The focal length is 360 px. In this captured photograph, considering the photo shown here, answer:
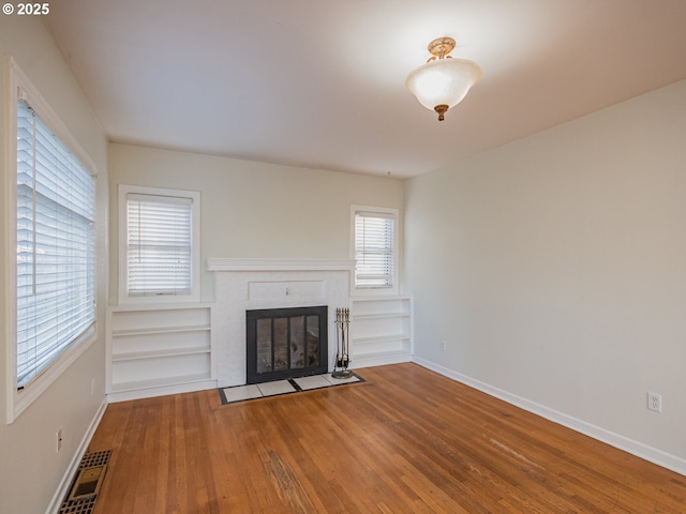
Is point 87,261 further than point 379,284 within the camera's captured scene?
No

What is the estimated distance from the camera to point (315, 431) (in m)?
3.08

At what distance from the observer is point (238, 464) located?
257 centimetres

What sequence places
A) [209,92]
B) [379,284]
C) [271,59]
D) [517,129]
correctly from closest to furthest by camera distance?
1. [271,59]
2. [209,92]
3. [517,129]
4. [379,284]

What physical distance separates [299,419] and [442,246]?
275 cm

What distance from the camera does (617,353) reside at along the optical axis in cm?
288

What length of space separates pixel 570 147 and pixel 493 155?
0.88 meters

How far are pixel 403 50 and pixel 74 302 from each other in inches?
106

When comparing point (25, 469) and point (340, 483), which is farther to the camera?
point (340, 483)

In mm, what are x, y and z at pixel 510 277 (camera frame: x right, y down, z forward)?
(1760, 219, 3779)

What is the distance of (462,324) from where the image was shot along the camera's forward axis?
438 cm

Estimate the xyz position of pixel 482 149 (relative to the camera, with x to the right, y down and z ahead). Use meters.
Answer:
(1.56, -1.20, 4.03)

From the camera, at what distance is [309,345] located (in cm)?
455

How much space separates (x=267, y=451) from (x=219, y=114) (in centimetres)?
276

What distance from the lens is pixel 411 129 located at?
3.41 m

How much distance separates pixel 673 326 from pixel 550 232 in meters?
1.17

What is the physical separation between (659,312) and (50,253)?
4.00 metres

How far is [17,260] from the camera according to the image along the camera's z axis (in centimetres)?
157

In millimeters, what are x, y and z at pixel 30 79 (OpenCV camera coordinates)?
(-1510, -857, 1740)

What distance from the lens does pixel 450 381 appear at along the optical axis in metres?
4.38

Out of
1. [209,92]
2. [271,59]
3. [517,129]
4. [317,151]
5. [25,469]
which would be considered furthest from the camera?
[317,151]

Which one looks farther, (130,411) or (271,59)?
(130,411)

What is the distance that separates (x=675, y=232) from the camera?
2.54m
